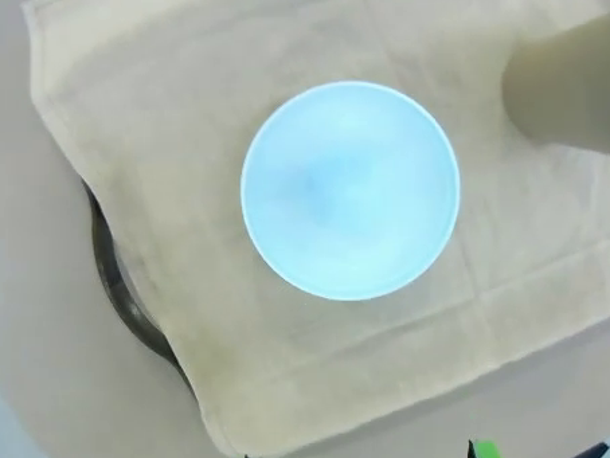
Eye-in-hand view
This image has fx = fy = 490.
<question>width of the blue bowl? Use mm.</question>
<answer>114</answer>
<question>Could you estimate how far the blue bowl is from the camera? Use mm.</question>
<answer>272</answer>
